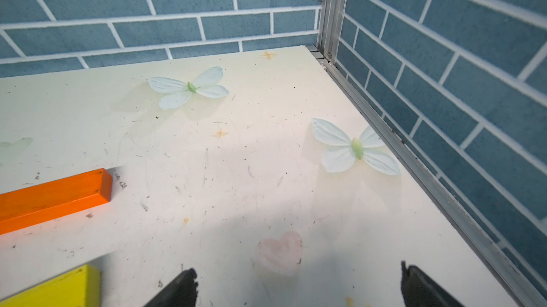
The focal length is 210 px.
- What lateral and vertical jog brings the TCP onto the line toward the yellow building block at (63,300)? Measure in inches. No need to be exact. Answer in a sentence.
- The lateral and vertical move bringing the gripper in line with the yellow building block at (63,300) is 6 in left and 2 in down.
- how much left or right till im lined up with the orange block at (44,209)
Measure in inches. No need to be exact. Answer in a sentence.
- The left/right gap between the gripper fingers and the orange block at (44,209) measures 8 in left.
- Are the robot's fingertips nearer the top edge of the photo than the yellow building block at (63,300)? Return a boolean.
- True.
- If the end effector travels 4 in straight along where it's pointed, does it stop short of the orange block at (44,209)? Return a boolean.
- false
